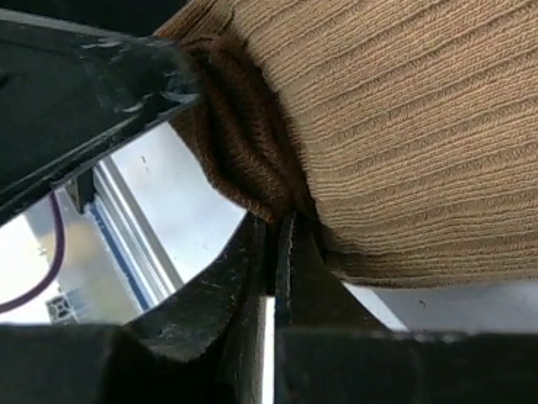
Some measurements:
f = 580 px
Q: how far the brown sock from gripper fingers
(1) 0.084 metres
(2) 0.042 metres
A: 1
